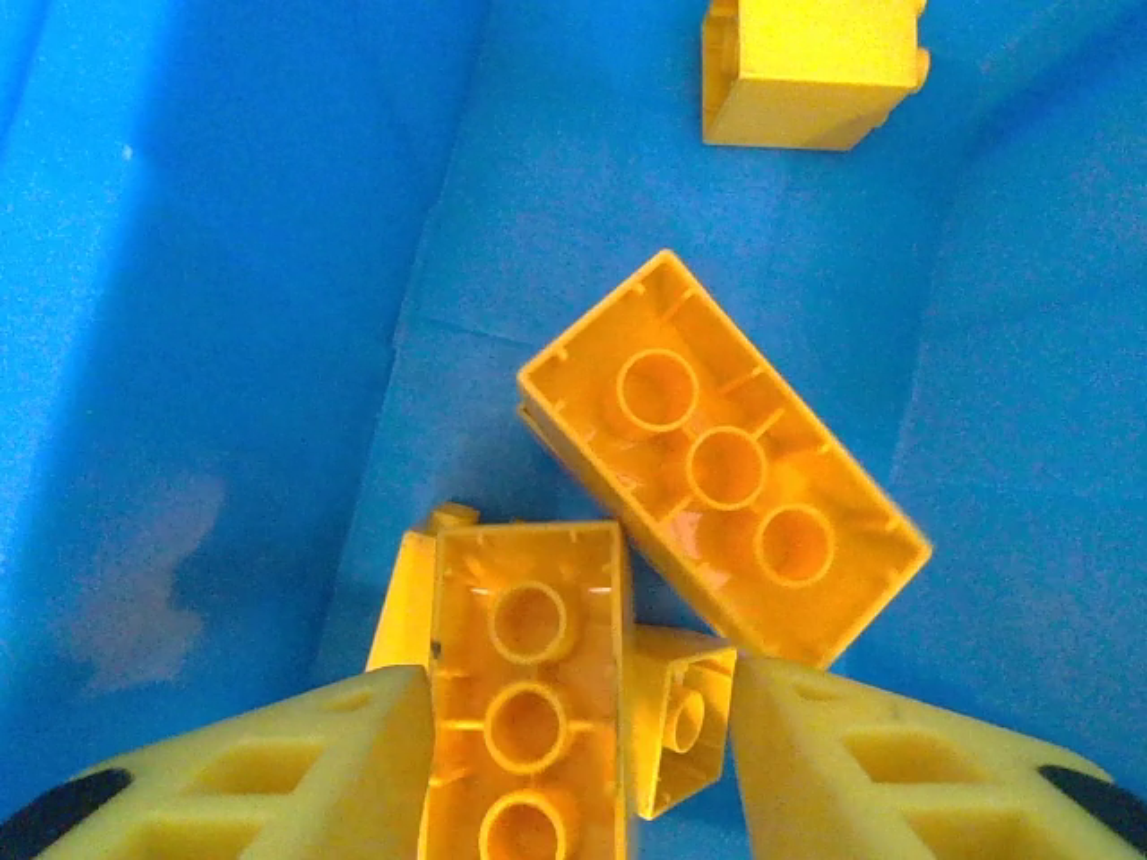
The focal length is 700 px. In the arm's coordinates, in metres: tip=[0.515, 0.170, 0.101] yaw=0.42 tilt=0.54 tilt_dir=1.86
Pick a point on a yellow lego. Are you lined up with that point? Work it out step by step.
Yellow lego: at (798, 72)
Where the gripper would land: (573, 659)
Error right in the picture: about 0.051 m
Error up in the picture: about 0.113 m
Picture right, in the arm's axes = (cos(yaw), sin(yaw)) = (cos(0.42), sin(0.42)) = (0.913, 0.408)
Picture up, in the arm's axes = (-sin(yaw), cos(yaw)) = (-0.408, 0.913)
Move = error right * picture right + error up * picture up = 0.051 * (0.913, 0.408) + 0.113 * (-0.408, 0.913) = (0.000, 0.124) m
New position = tip + move = (0.515, 0.170) + (0.000, 0.124) = (0.515, 0.294) m
Distance to move = sqrt(0.000^2 + 0.124^2) = 0.124 m
Lined up (within 0.02 m)? 0.124 >= 0.02, so no
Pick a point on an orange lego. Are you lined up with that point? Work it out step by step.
Orange lego: at (531, 604)
Where the gripper would land: (573, 659)
Error right in the picture: about -0.007 m
Error up in the picture: about 0.009 m
Picture right, in the arm's axes = (cos(yaw), sin(yaw)) = (cos(0.42), sin(0.42)) = (0.913, 0.408)
Picture up, in the arm's axes = (-sin(yaw), cos(yaw)) = (-0.408, 0.913)
Move = error right * picture right + error up * picture up = -0.007 * (0.913, 0.408) + 0.009 * (-0.408, 0.913) = (-0.010, 0.005) m
New position = tip + move = (0.515, 0.170) + (-0.010, 0.005) = (0.505, 0.175) m
Distance to move = sqrt((-0.010)^2 + 0.005^2) = 0.011 m
Lined up (within 0.02 m)? 0.011 < 0.02, so yes
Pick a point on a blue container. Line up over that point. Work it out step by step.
Blue container: at (300, 224)
Where the gripper would land: (573, 659)
Error right in the picture: about -0.037 m
Error up in the picture: about 0.064 m
Picture right, in the arm's axes = (cos(yaw), sin(yaw)) = (cos(0.42), sin(0.42)) = (0.913, 0.408)
Picture up, in the arm's axes = (-sin(yaw), cos(yaw)) = (-0.408, 0.913)
Move = error right * picture right + error up * picture up = -0.037 * (0.913, 0.408) + 0.064 * (-0.408, 0.913) = (-0.060, 0.043) m
New position = tip + move = (0.515, 0.170) + (-0.060, 0.043) = (0.455, 0.213) m
Distance to move = sqrt((-0.060)^2 + 0.043^2) = 0.074 m
Lined up before moving (within 0.02 m)? 0.074 >= 0.02, so no
